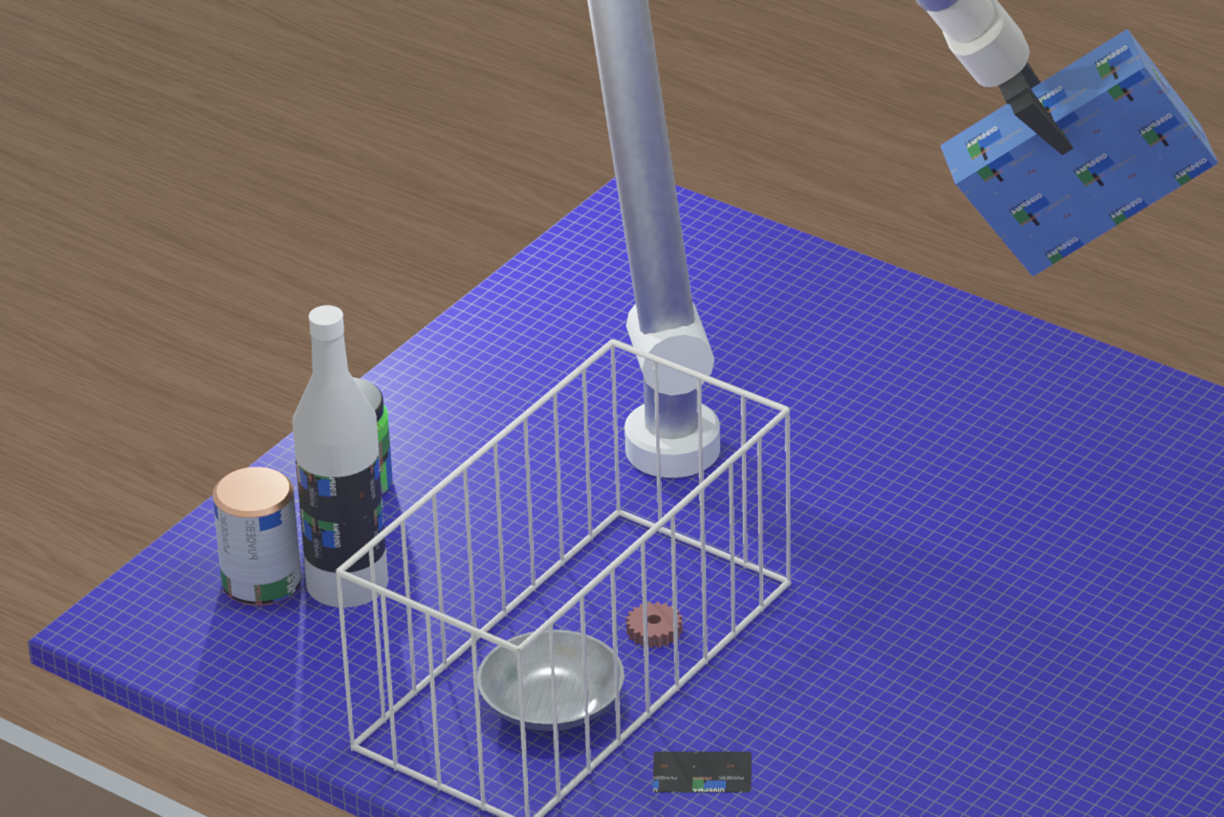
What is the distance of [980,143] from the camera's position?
4213 mm

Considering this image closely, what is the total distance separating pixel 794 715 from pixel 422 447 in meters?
0.54

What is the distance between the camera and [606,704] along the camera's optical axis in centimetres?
399.7

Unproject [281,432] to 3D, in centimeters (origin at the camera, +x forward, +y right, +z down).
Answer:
(569.8, -41.5, 3.1)

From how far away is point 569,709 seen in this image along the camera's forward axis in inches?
158.87

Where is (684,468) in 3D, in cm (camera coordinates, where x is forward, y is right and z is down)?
(430.2, 6.8, 5.7)

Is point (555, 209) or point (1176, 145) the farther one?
point (555, 209)

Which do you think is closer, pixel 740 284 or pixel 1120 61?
pixel 1120 61

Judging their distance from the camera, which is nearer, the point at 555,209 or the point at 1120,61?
the point at 1120,61

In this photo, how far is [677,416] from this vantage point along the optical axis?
4.29m

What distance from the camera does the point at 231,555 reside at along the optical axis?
13.591 feet

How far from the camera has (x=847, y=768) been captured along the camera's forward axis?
13.011 feet

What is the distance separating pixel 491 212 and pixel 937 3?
2.10 m

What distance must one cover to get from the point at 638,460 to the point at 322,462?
0.37 m

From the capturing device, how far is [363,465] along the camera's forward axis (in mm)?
4085

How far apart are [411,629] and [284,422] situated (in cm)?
172.4

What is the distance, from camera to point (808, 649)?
4100 mm
